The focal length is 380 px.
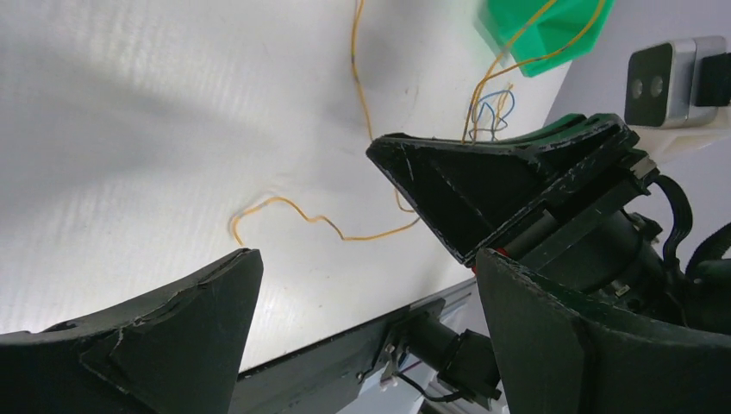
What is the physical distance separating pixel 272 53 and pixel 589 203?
0.168 m

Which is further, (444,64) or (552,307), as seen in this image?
(444,64)

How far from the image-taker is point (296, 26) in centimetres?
18.6

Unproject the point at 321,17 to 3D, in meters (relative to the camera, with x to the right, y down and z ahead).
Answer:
(-0.026, -0.102, 0.196)

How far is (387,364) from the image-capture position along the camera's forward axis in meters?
0.530

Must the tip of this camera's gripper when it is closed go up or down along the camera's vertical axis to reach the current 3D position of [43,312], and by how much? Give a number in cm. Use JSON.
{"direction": "down", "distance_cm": 2.2}

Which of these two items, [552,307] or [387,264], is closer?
[552,307]

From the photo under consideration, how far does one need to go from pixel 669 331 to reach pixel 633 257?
5.38 inches

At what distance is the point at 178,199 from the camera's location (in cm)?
17.4

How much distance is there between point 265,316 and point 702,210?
71.0 cm

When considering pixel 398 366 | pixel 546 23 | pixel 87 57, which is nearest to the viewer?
pixel 87 57

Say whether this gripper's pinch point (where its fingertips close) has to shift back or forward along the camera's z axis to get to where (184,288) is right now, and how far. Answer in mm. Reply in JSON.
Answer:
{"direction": "back", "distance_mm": 51}

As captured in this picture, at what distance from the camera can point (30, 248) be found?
0.443 ft

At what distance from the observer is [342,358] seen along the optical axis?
0.407 metres

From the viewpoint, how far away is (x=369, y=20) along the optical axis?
0.735 ft

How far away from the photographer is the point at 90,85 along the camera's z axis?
0.129 meters

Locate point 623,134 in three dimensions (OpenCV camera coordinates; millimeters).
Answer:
(113, -35, 166)

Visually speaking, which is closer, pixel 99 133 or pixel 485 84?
pixel 99 133

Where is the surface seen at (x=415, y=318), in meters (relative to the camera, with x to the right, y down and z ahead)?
(0.063, 0.153, 0.536)

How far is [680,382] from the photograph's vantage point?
5.2 centimetres

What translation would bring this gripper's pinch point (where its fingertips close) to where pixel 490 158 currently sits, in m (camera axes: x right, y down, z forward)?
(0.062, -0.045, 0.038)

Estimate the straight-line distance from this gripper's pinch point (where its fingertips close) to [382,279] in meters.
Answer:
0.254

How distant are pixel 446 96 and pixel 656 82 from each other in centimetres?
17.8

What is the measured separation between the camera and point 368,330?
1.419 feet

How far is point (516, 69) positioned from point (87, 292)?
0.474 meters

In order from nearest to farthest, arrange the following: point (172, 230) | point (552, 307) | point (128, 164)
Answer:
point (552, 307) < point (128, 164) < point (172, 230)

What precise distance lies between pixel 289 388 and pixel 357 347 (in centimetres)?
10.4
